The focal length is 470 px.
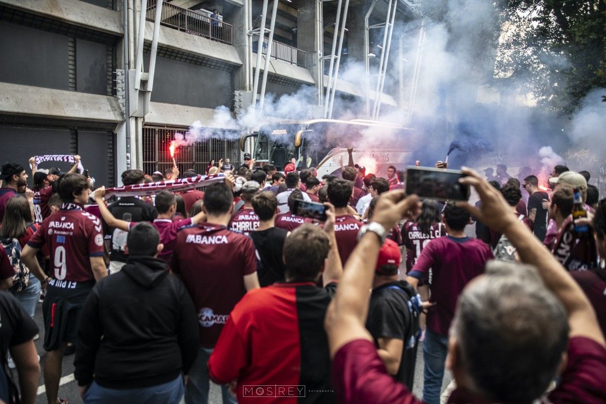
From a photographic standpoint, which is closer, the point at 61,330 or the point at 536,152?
the point at 61,330

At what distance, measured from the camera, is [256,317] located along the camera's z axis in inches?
89.0

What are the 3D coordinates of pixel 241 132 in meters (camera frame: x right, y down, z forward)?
(-2.75, -3.14, 21.25)

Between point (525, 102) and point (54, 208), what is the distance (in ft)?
79.2

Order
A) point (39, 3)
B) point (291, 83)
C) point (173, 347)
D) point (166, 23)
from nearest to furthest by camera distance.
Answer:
point (173, 347) → point (39, 3) → point (166, 23) → point (291, 83)

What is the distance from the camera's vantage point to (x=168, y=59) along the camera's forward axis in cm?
1841

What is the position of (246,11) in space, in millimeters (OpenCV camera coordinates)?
(-2470, -8267, 20594)

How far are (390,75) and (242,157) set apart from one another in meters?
16.4

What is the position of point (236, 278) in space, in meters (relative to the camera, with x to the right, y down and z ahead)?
(-0.48, 0.54, 3.37)

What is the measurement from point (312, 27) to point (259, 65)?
712 cm

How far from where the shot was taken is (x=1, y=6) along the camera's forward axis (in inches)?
493

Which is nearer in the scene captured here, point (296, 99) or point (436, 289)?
point (436, 289)

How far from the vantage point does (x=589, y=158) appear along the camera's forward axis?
72.9ft

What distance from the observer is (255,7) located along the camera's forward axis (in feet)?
81.8

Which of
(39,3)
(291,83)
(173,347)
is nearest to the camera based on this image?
(173,347)

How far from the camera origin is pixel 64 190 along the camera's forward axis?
4094 mm

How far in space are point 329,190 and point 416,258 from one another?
133cm

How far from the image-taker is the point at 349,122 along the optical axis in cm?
1919

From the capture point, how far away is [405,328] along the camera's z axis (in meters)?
2.43

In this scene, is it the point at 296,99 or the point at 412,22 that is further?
the point at 412,22

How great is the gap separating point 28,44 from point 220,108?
27.6 ft

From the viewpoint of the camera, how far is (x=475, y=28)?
26.1 metres

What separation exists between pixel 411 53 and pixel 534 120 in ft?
32.9
